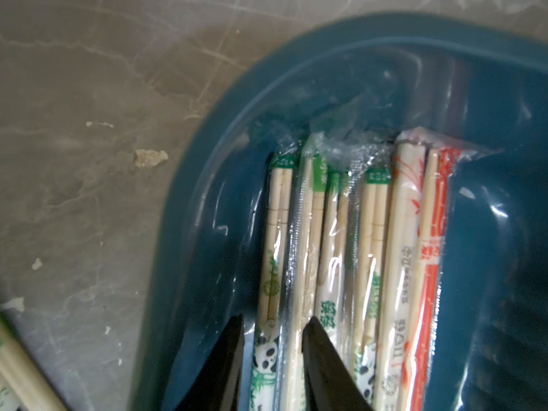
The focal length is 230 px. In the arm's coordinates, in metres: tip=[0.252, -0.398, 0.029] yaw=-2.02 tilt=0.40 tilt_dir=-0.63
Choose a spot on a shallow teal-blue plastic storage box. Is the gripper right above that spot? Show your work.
Shallow teal-blue plastic storage box: pixel (508, 230)
Going straight down, the gripper lands at: (268, 327)
Offset right in the picture ≈ 0.119 m
Offset up in the picture ≈ 0.033 m
Picture right, in the arm's axes = (cos(yaw), sin(yaw)) = (cos(-2.02), sin(-2.02)) = (-0.434, -0.901)
Picture up, in the arm's axes = (-sin(yaw), cos(yaw)) = (0.901, -0.434)
Move = offset right × picture right + offset up × picture up = 0.119 × (-0.434, -0.901) + 0.033 × (0.901, -0.434) = (-0.022, -0.122) m
Goal = tip + move = (0.252, -0.398) + (-0.022, -0.122) = (0.230, -0.520) m
Distance to move = √((-0.022)² + (-0.122)²) = 0.124 m
Lined up (within 0.02 m)? 0.124 ≥ 0.02, so no
